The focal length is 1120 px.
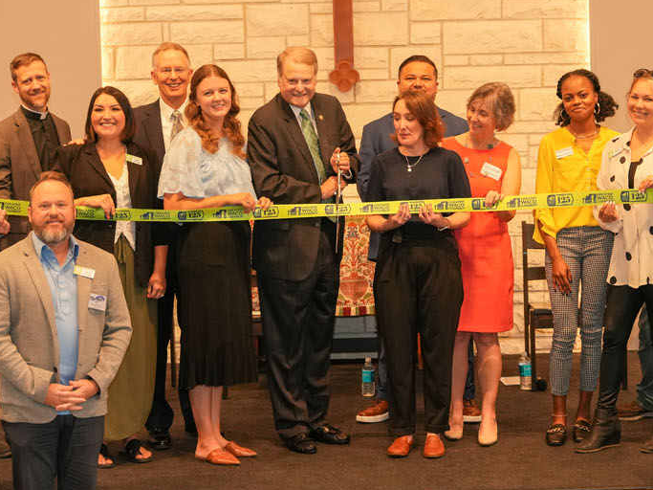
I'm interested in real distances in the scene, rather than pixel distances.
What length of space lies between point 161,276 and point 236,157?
60 centimetres

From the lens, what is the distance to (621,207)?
4.72 m

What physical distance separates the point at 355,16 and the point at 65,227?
350cm

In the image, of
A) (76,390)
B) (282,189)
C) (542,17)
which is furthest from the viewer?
(542,17)

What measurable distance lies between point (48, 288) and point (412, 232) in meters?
1.58

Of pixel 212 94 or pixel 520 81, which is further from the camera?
pixel 520 81

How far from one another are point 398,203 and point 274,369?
0.93 meters

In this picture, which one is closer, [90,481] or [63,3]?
[90,481]

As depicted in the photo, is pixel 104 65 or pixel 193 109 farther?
pixel 104 65

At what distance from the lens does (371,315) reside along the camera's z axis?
22.4 feet

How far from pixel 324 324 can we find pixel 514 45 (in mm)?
2842

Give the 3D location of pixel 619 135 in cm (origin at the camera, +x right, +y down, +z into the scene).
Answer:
(128, -48, 483)

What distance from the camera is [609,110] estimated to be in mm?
5051

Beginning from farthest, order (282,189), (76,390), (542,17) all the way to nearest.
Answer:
(542,17)
(282,189)
(76,390)

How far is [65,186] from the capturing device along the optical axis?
4.05m

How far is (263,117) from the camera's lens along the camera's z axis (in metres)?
5.00

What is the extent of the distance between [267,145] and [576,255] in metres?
1.45

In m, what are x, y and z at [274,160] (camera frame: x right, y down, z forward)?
(-0.23, -0.38, 4.94)

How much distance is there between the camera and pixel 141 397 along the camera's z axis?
479 centimetres

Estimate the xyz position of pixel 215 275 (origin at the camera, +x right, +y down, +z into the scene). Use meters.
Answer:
(-0.47, 0.13, 4.78)

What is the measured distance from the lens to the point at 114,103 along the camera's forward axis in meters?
4.70

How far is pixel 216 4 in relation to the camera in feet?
23.2

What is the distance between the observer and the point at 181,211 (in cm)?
473
